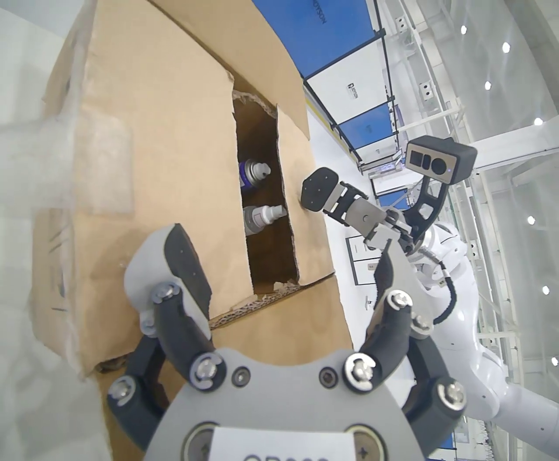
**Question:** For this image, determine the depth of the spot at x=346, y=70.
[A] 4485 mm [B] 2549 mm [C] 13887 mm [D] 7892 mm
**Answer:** B

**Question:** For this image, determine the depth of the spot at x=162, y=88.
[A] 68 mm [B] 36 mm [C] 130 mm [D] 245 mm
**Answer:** C

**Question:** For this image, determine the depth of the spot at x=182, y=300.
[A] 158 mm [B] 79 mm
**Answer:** B

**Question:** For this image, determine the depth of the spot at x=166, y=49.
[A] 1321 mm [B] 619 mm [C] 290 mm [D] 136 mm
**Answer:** D

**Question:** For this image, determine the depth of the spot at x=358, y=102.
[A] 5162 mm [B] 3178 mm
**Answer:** B

